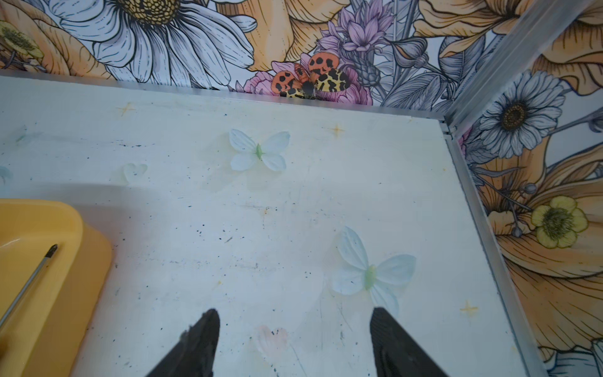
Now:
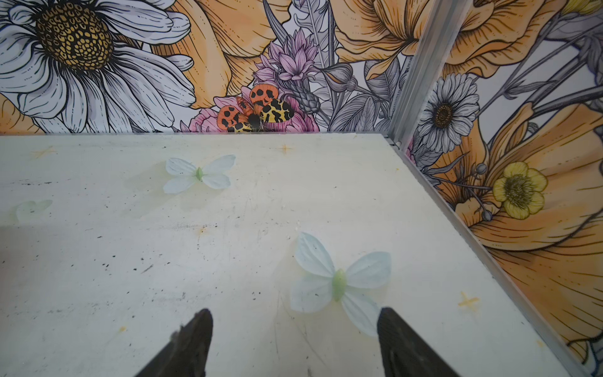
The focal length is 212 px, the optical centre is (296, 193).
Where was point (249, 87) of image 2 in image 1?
[309, 54]
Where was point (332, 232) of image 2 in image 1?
[370, 229]
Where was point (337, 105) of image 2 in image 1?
[398, 81]
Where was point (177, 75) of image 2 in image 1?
[239, 36]
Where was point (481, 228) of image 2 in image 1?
[507, 240]
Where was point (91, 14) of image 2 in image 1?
out of view
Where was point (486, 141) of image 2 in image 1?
[547, 164]
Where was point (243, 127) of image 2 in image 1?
[296, 93]
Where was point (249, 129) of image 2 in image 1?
[302, 95]
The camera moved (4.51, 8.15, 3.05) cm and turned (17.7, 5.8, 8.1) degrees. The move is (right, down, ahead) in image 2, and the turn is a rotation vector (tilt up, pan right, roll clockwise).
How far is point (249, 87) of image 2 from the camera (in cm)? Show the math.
Match in image 1: (309, 54)
Lens distortion: small, but non-square pixels can throw off triangulation
Estimated depth ≈ 39.2 cm
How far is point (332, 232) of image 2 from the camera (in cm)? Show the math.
Match in image 1: (370, 229)
Lens distortion: small
With the camera's turn undone = (370, 229) rotated by (-17.7, -5.8, -8.1) degrees = (362, 289)
Disparity in y = 289 - 232 = 57 px
Pixels from centre = 289 - 193 = 96 px
Depth = (focal length * move down - pixels from centre * move ahead) / disparity = (212 * 8.15 - 96 * 3.05) / 57 = (1727.8 - 292.8) / 57 = 1435 / 57 = 25.2 cm
